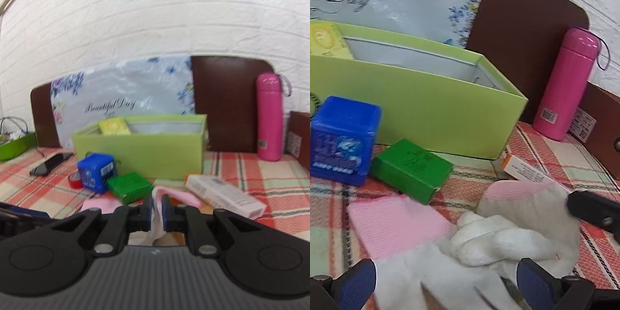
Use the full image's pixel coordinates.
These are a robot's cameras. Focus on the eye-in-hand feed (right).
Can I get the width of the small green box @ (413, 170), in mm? ~63 mm.
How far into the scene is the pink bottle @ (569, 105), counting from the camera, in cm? ~47.1 cm.
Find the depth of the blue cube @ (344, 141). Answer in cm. ~22.8 cm.
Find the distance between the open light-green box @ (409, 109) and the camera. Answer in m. ~0.295 m.
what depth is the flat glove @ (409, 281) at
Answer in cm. ~19.4 cm.
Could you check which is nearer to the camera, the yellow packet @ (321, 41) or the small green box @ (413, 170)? The small green box.
